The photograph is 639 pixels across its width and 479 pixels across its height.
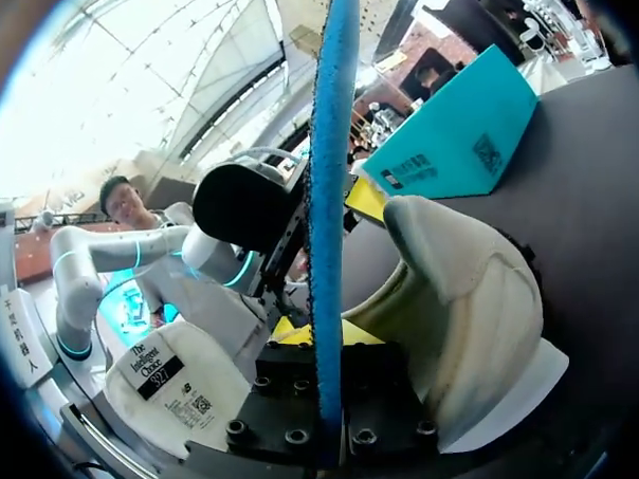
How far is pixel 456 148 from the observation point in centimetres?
21.6

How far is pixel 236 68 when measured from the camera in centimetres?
403.3

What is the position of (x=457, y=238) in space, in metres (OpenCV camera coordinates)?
(0.049, 0.000, 0.069)

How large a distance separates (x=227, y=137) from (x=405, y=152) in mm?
6554

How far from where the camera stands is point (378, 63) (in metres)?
4.53

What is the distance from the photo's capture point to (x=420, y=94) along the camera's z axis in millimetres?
4345

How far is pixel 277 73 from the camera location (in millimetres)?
4937

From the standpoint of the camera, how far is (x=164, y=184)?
4535mm

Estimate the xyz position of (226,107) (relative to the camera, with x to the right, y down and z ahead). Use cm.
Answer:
(-254.1, -353.5, 486.0)

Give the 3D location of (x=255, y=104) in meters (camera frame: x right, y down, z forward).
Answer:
(-1.877, -3.841, 5.326)

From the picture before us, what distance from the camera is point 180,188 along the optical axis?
498.6 cm

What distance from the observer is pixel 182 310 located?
0.77m

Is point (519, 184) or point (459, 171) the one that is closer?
point (519, 184)

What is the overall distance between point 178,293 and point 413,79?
6.33m

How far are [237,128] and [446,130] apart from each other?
6665 mm

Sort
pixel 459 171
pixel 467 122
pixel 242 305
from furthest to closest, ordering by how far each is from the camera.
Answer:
pixel 242 305 > pixel 459 171 > pixel 467 122

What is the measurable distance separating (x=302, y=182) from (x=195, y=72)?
18.130 ft

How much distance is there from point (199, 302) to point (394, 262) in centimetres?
80.7

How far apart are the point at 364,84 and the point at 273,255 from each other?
669.4 cm

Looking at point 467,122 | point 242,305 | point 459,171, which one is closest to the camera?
point 467,122

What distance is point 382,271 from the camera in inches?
13.62

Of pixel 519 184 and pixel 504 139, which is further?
pixel 504 139

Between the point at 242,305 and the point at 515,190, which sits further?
the point at 242,305
